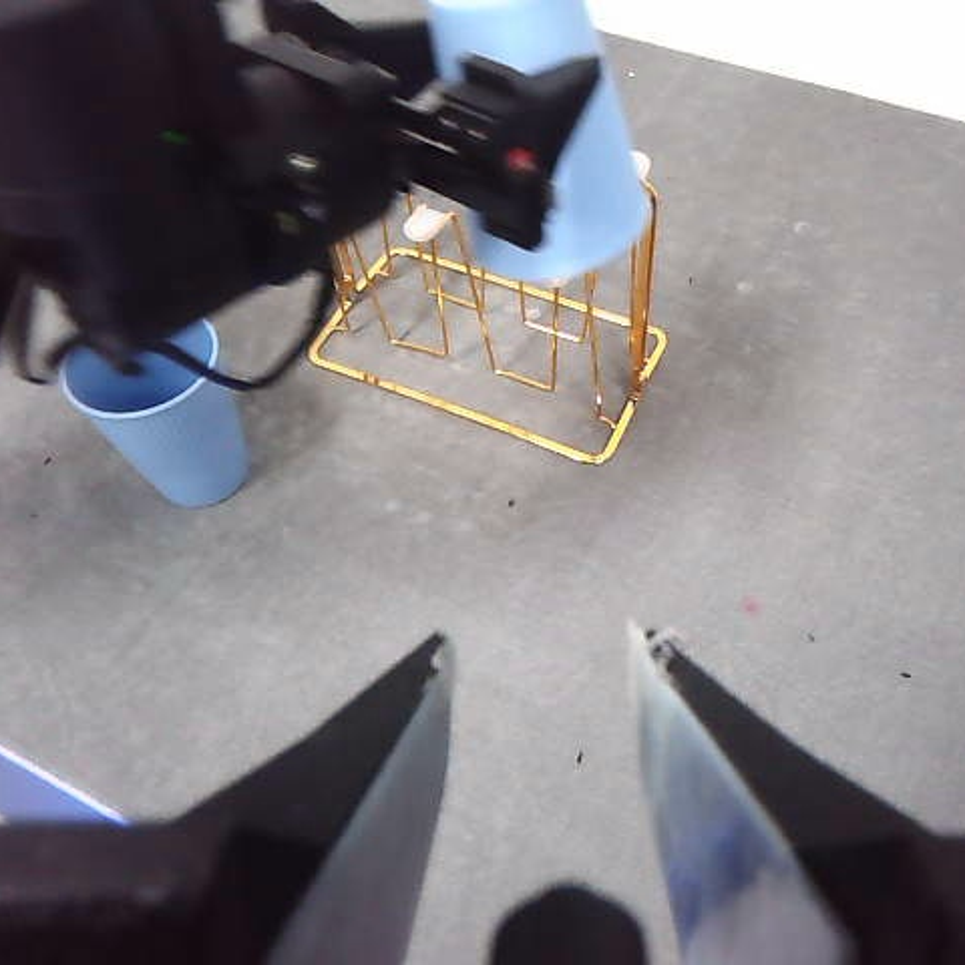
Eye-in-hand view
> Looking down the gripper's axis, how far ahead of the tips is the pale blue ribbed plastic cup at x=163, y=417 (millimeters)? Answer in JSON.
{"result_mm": 353}
